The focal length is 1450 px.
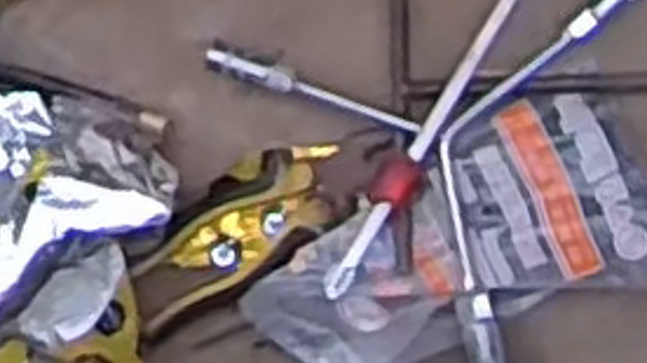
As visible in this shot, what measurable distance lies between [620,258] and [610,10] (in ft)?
0.44

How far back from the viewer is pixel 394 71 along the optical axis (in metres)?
0.80

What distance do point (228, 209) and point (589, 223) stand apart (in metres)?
0.20

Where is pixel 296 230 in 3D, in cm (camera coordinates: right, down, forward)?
(-1.5, 2.7, 80.4)

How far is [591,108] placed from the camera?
2.549ft

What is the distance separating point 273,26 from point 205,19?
0.04 m

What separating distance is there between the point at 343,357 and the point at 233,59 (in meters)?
0.17

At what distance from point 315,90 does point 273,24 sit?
5.3cm

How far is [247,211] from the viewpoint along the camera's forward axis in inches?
32.45

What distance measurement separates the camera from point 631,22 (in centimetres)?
78.3

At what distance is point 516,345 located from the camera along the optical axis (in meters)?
0.79

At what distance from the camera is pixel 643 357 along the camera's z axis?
779 mm

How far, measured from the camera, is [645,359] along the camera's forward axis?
0.78 m

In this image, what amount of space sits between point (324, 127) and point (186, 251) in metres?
0.10

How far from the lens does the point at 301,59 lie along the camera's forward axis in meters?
0.81

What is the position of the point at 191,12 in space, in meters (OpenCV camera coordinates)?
(-0.076, -0.097, 0.827)

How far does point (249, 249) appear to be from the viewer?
82.4 cm

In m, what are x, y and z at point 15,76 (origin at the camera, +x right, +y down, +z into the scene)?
(-0.175, -0.060, 0.827)
